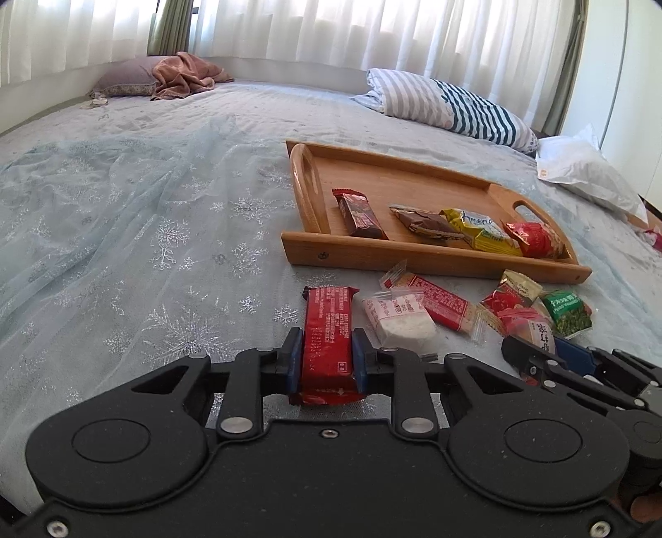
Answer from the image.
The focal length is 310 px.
(1) Could you figure out which of the spot at 385,249 and the white wrapped cake is farther away?
Solution: The spot at 385,249.
(2) Is it the red snack bar located at 329,344 or the spot at 396,94 that's farther from the camera?
Solution: The spot at 396,94.
(3) What's the camera depth reading for the wooden tray located at 414,253?
Solution: 9.3 inches.
(4) Camera-to-spot at 207,306 range?
Solution: 6.9 inches.
